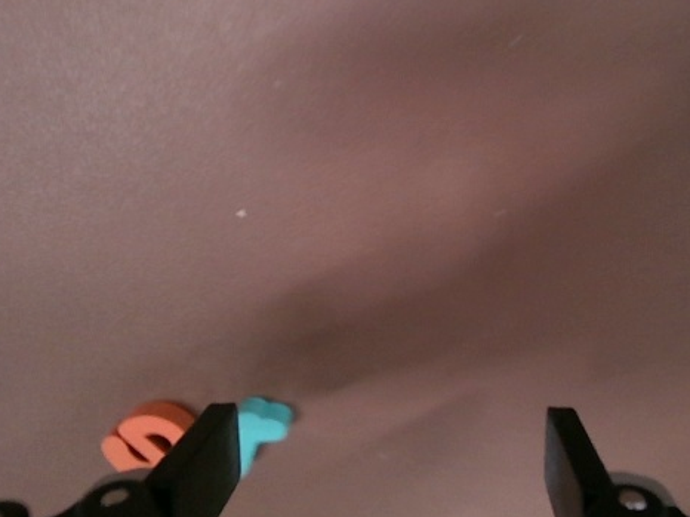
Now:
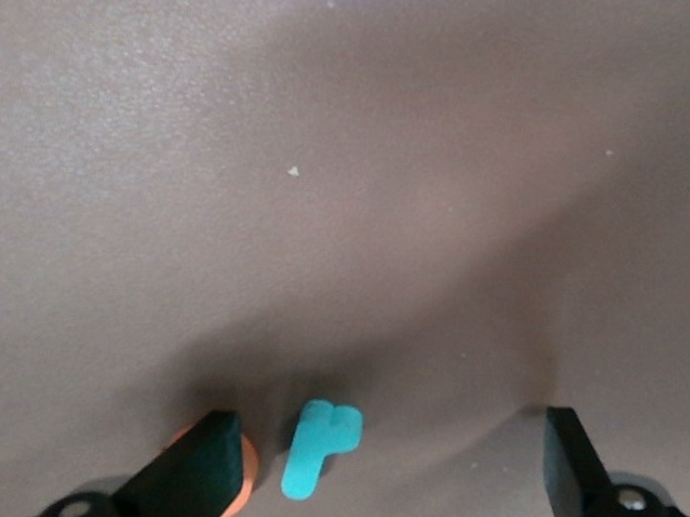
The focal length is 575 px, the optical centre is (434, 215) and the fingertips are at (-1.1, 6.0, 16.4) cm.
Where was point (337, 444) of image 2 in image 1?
[268, 434]
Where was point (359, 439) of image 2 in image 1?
[288, 430]
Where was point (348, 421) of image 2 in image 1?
[278, 416]
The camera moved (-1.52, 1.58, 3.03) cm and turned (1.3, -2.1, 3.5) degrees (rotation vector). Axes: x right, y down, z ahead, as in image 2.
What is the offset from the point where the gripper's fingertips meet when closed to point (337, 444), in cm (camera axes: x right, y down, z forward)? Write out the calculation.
In image 1: (268, 434)
Lens distortion: small
Without the rotation = (268, 434) rotated by (-1.3, 2.1, -3.5) degrees = (303, 456)
Disparity in x = 303 − 337 = -34 px
Pixels from centre = 303 − 434 = -131 px
Depth = (focal length × move right − pixels from centre × move ahead) ÷ disparity = (575 × (-1.52) − (-131) × 3.03) ÷ (-34) = (-874 − (-396.93)) ÷ (-34) = -477.07 ÷ (-34) = 14.0 cm
Right of the camera = (x − centre x) × depth ÷ focal length = (337 − 434) × 14.0 ÷ 575 = -2.4 cm
Down from the camera = (y − centre y) × depth ÷ focal length = (444 − 215) × 14.0 ÷ 575 = 5.6 cm
Offset = (right, down, depth) − fingertips = (-2.4, 5.6, 14.0) − (-1.1, 6.0, 16.4) = (-1.3, -0.4, -2.4) cm
If I closed now, would that point be between the fingertips? yes
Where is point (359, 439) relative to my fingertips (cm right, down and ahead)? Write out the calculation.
In image 1: (288, 430)
Lens distortion: small
Without the rotation = (288, 430) rotated by (-1.3, 2.1, -3.5) degrees = (323, 451)
Disparity in x = 323 − 359 = -36 px
Pixels from centre = 323 − 434 = -111 px
Depth = (focal length × move right − pixels from centre × move ahead) ÷ disparity = (575 × (-1.52) − (-111) × 3.03) ÷ (-36) = (-874 − (-336.33)) ÷ (-36) = -537.67 ÷ (-36) = 14.9 cm
Right of the camera = (x − centre x) × depth ÷ focal length = (359 − 434) × 14.9 ÷ 575 = -1.9 cm
Down from the camera = (y − centre y) × depth ÷ focal length = (439 − 215) × 14.9 ÷ 575 = 5.8 cm
Offset = (right, down, depth) − fingertips = (-1.9, 5.8, 14.9) − (-1.1, 6.0, 16.4) = (-0.8, -0.2, -1.5) cm
If I closed now, would that point be between the fingertips? yes
